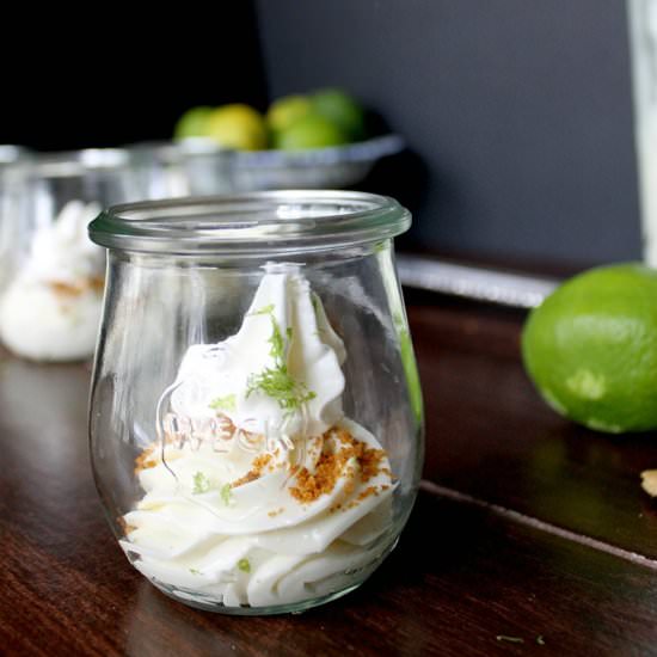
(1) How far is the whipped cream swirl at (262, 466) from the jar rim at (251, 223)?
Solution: Looks like 2.0 inches.
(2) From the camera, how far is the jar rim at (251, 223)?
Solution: The depth is 12.8 inches.
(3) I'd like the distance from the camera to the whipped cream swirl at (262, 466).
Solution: Estimated at 12.7 inches.
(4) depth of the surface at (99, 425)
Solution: Somewhere near 13.8 inches.
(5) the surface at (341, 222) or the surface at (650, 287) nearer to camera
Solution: The surface at (341, 222).
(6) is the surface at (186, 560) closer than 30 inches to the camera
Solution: Yep.
